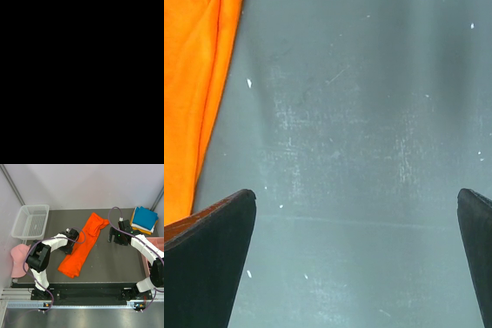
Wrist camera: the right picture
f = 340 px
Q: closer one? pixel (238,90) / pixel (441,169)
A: pixel (441,169)
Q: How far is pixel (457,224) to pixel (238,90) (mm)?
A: 200mm
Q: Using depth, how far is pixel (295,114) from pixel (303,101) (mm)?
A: 13mm
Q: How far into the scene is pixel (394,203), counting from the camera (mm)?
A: 263mm
